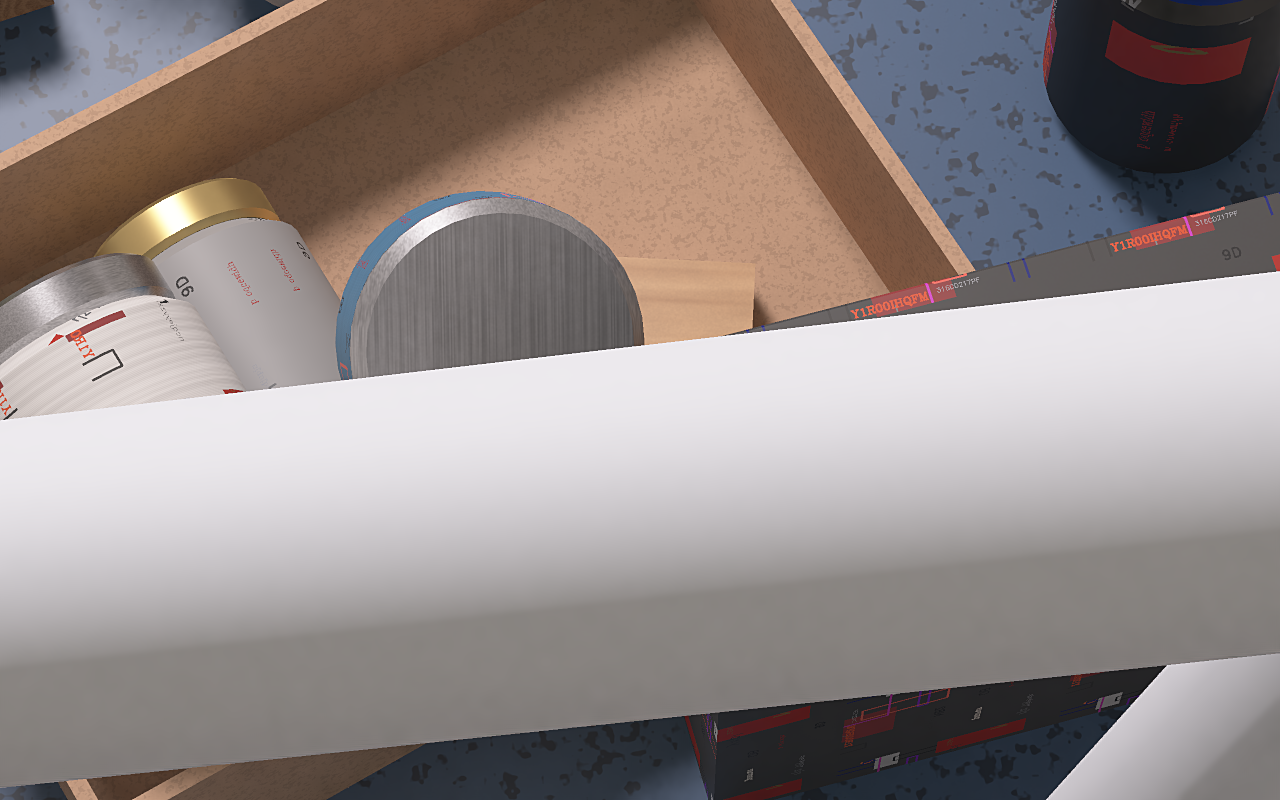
<question>Can you measure the spot at 381,378 to the spot at 41,387? Answer in mm. Reply in plain English.</question>
<answer>Just about 439 mm.</answer>
<question>I want to know how far the spot at 311,34 is from the spot at 1033,618. Answer in mm. Reply in plain English.</question>
<answer>I get 618 mm.</answer>
<question>Less than 400 mm between the lens and the spot at 1033,618? True or false?</question>
<answer>false</answer>
<question>Which is more close to camera, the spot at 878,305 or the spot at 287,371? Reply in plain English.</question>
<answer>The spot at 878,305, it seems.</answer>
<question>Compared with the spot at 381,378, is the spot at 311,34 farther from the camera? True or false?</question>
<answer>true</answer>
<question>For this image, determine the depth of the spot at 41,387. Answer in mm. Reply in plain English.</question>
<answer>It's 1132 mm away.</answer>
<question>does the spot at 1061,754 sit further than 2000 mm away from the lens
True or false?</question>
<answer>false</answer>
